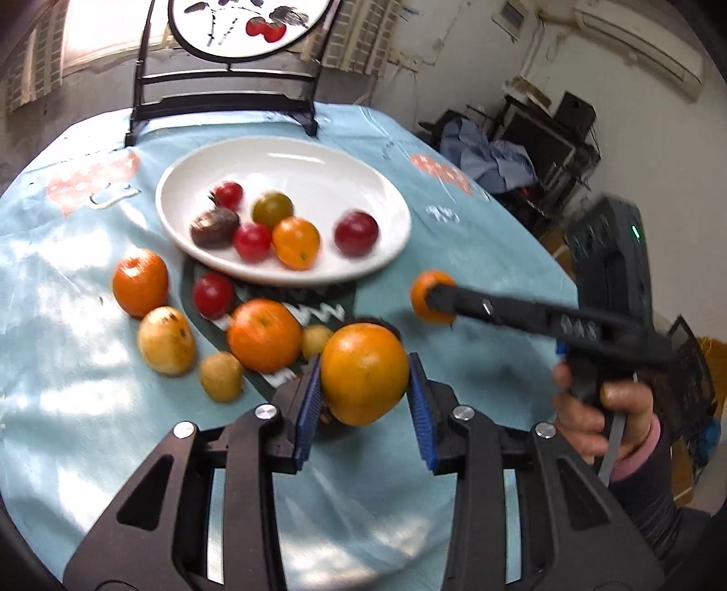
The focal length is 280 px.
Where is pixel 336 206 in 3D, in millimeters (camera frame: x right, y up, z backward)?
(-30, 91, -301)

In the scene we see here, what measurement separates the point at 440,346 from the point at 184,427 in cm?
19.4

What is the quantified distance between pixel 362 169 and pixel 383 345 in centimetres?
28.8

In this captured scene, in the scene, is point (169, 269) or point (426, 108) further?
point (426, 108)

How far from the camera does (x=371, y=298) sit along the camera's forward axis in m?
0.231

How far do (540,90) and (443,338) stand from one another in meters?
1.598

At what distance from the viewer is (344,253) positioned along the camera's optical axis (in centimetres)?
24.9

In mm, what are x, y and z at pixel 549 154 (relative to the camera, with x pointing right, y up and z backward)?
(950, 685, -1077)

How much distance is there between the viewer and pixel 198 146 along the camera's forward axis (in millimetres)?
316

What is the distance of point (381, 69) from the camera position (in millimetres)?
855

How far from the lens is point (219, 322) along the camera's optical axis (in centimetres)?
17.6

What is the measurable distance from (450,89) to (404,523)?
65.28 inches

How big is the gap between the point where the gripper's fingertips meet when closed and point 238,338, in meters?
0.073

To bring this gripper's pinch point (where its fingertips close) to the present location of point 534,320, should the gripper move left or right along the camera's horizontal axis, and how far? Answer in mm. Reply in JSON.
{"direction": "right", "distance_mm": 84}

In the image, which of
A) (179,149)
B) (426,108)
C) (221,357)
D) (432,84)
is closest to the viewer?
(221,357)

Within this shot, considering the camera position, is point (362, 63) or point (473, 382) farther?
point (362, 63)

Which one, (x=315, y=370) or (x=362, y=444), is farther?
(x=362, y=444)

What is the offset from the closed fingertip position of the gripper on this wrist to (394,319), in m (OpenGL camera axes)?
(0.025, 0.009, -0.094)

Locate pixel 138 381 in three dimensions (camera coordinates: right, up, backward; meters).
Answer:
(-0.140, -0.058, -0.124)

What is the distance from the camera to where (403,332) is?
0.716ft

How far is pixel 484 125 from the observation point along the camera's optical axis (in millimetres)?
1271

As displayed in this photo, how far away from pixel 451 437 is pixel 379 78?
4.437ft

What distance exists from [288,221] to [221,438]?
16.7cm

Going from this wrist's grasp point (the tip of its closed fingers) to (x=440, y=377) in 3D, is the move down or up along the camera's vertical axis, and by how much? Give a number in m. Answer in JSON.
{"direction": "down", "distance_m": 0.032}

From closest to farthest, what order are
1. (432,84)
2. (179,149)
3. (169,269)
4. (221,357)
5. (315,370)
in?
(315,370) → (221,357) → (169,269) → (179,149) → (432,84)

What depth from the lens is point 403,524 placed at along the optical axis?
118mm

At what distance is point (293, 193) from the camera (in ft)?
0.968
